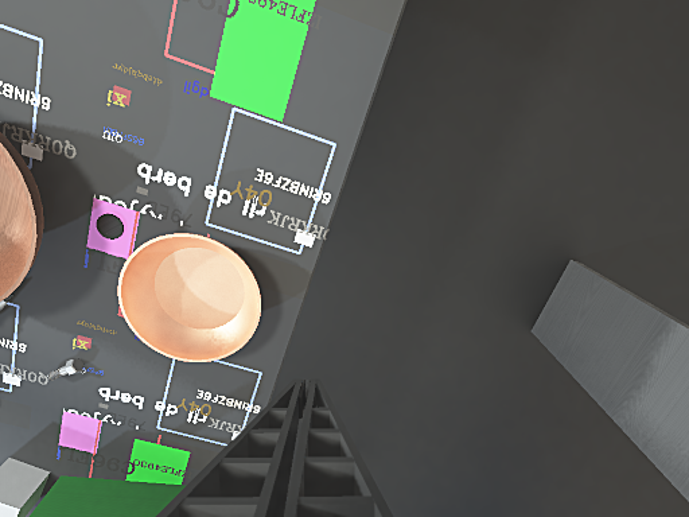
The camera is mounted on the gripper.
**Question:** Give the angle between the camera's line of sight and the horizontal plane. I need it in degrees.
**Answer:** 71

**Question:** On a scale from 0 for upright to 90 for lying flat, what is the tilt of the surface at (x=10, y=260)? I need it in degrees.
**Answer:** 44

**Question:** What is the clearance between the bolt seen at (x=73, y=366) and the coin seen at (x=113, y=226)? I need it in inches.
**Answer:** 5

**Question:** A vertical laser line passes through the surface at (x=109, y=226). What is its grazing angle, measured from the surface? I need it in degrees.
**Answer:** 90

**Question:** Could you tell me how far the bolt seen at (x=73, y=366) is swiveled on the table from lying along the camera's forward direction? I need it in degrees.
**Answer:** 69

